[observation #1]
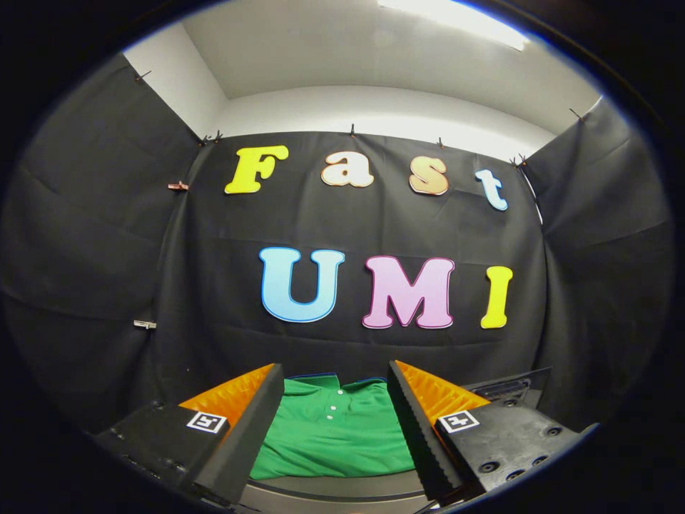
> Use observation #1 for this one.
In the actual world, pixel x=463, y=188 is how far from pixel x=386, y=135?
57.7 cm
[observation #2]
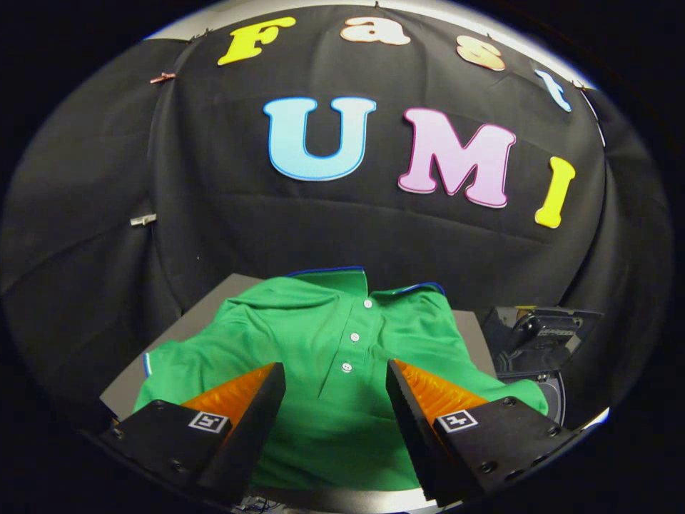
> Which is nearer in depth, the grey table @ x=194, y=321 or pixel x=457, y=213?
the grey table @ x=194, y=321
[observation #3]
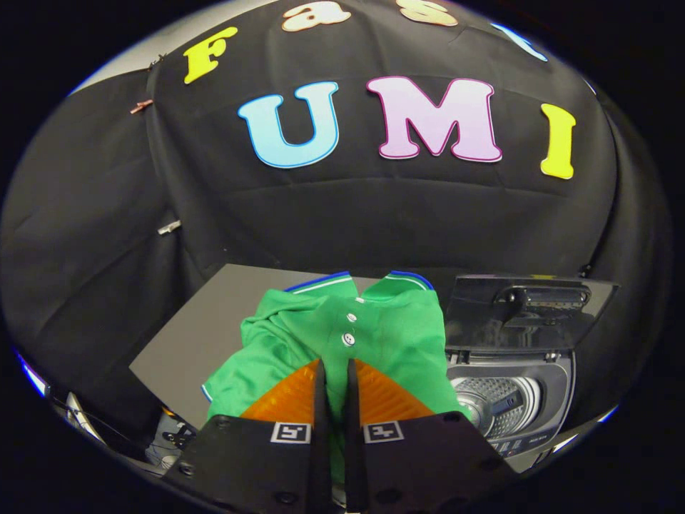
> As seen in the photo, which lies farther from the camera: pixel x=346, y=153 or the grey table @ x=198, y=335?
pixel x=346, y=153
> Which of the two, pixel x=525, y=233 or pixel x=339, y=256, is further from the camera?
pixel x=339, y=256
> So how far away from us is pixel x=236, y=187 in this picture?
82.0 cm
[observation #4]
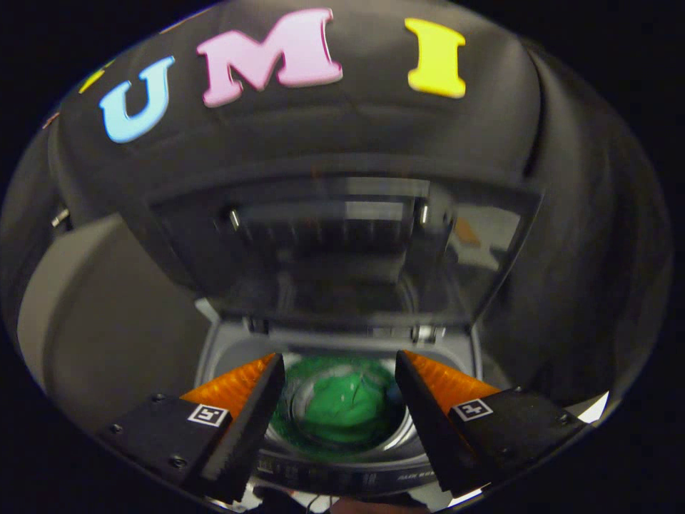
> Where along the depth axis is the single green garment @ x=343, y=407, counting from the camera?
22.8 cm
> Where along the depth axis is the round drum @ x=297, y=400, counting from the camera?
23.8 cm
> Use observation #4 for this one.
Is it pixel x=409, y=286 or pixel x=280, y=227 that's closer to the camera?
pixel x=280, y=227
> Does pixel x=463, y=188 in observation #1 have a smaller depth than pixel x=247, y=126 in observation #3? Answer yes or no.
no
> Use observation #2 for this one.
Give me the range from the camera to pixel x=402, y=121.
56.1 cm
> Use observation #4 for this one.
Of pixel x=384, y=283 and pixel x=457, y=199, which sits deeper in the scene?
pixel x=384, y=283
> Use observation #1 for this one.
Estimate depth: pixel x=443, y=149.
108.2 cm
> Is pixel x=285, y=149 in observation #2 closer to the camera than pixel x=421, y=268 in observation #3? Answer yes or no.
yes
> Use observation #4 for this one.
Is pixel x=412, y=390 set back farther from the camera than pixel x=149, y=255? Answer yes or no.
no
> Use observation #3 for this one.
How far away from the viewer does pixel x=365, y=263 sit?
90.3 cm
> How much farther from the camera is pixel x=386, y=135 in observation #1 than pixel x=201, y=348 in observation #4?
86.4 cm
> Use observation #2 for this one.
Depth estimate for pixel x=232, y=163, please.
69.0 cm
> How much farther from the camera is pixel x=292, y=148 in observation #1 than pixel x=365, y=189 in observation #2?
40.3 cm
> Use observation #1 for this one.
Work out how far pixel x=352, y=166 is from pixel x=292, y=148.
36.2 cm
